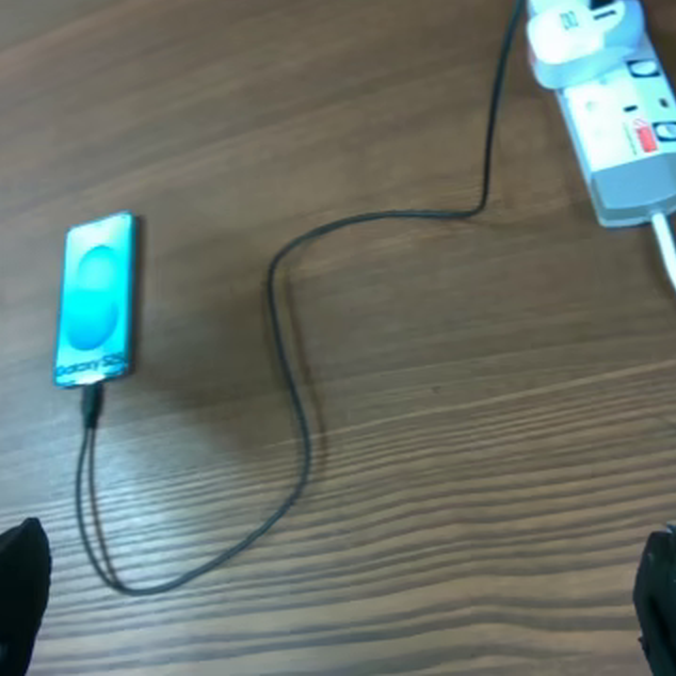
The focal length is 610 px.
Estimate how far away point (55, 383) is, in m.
0.483
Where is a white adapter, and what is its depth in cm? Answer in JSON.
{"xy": [582, 29], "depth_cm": 39.2}
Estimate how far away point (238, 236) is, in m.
0.488
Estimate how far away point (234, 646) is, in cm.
37.7
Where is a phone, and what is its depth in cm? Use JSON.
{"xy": [96, 319], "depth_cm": 48.9}
